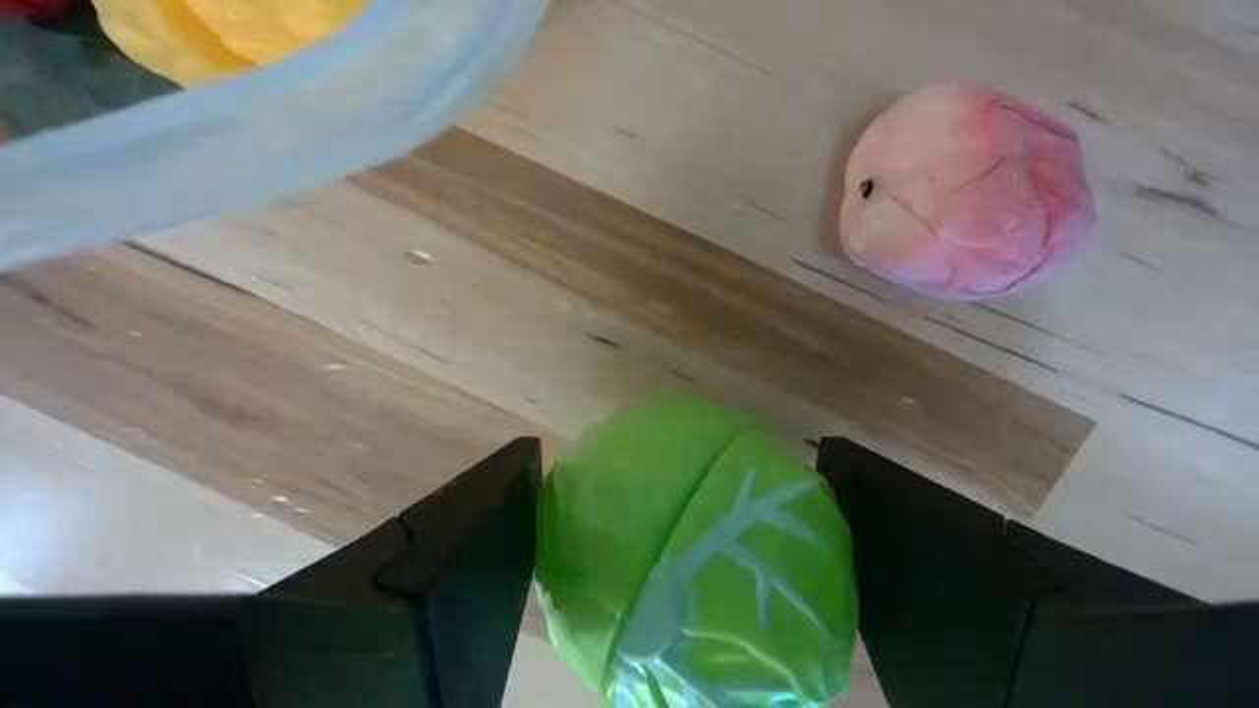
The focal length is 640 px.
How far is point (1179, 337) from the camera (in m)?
0.11
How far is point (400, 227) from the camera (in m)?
0.12
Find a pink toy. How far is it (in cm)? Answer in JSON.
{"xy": [968, 215], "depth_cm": 8.1}
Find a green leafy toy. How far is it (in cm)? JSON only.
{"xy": [697, 589], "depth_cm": 8.0}
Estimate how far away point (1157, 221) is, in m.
0.10
